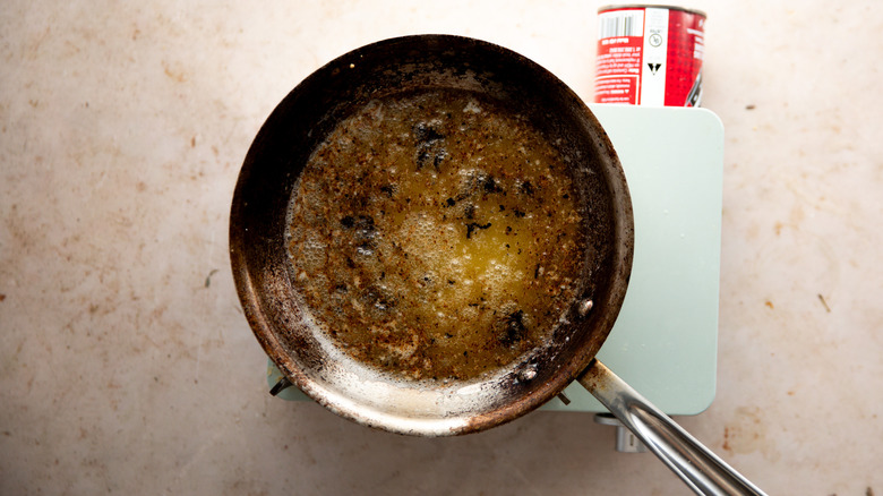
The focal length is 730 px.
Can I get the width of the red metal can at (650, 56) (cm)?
7.5
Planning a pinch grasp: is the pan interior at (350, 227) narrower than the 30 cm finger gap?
Yes
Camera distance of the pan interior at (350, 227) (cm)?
48.6
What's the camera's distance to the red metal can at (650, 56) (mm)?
513
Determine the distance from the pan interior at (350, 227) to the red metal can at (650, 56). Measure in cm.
24.1
